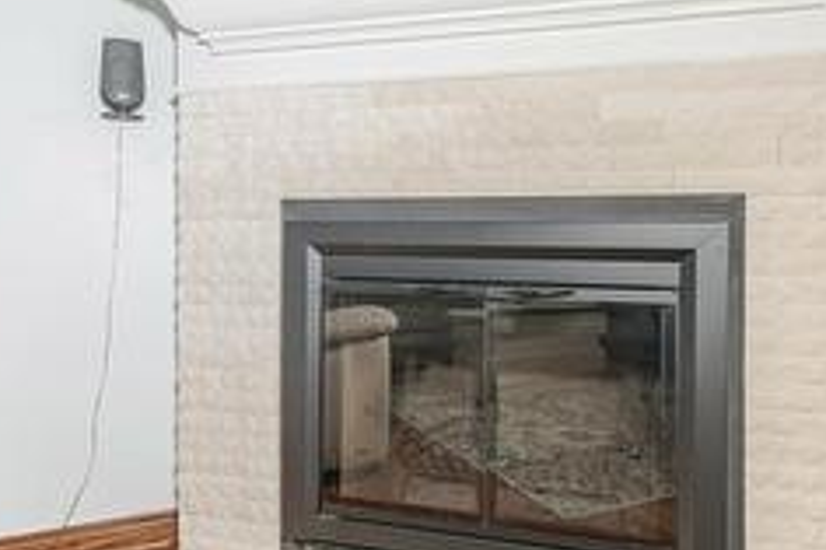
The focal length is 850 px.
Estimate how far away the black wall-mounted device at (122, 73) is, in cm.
195.3
